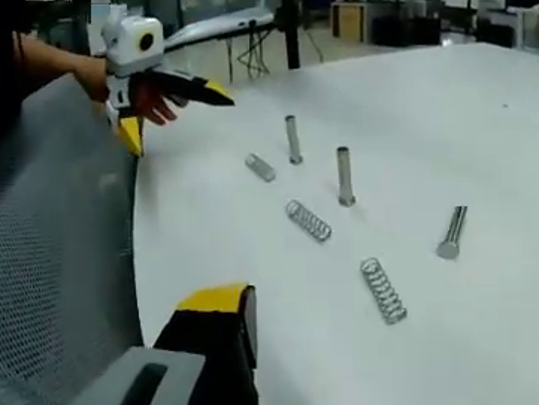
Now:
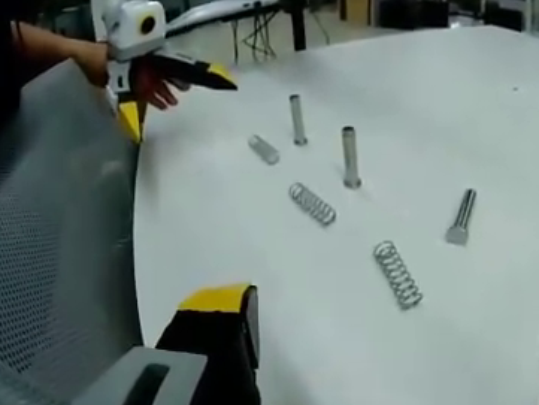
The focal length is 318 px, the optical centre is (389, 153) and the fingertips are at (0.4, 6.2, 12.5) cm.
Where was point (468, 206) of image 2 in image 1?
[458, 222]
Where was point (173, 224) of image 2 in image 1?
[173, 238]
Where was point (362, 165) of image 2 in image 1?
[355, 183]
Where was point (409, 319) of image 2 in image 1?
[397, 332]
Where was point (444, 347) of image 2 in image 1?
[433, 358]
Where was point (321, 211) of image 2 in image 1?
[317, 228]
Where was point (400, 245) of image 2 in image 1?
[386, 262]
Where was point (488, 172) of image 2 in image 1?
[479, 188]
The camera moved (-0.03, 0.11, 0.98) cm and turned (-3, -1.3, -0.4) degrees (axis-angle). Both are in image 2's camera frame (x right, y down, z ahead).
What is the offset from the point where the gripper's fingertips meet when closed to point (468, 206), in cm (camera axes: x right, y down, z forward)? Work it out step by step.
In image 1: (458, 222)
Lens distortion: small
Without the rotation = (458, 222) rotated by (3, 1.3, 0.4) degrees = (464, 206)
Disparity in x = 464 - 468 = -4 px, too small to triangulate
Depth ≈ 25.7 cm
Right of the camera ≈ 6.6 cm
Down from the camera ≈ 4.4 cm
Offset = (right, down, depth) - fingertips = (6.6, 4.4, 25.7) - (0.4, 6.2, 12.5) = (6.2, -1.8, 13.2) cm
Would closing now pinch that exact spot? no
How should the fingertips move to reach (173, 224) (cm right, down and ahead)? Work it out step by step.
In image 1: (173, 238)
Lens distortion: too large to triangulate
Depth ≈ 24.2 cm
Right of the camera ≈ -20.2 cm
Down from the camera ≈ 6.7 cm
Offset = (right, down, depth) - fingertips = (-20.2, 6.7, 24.2) - (0.4, 6.2, 12.5) = (-20.6, 0.5, 11.7) cm
Would closing now pinch that exact spot? no
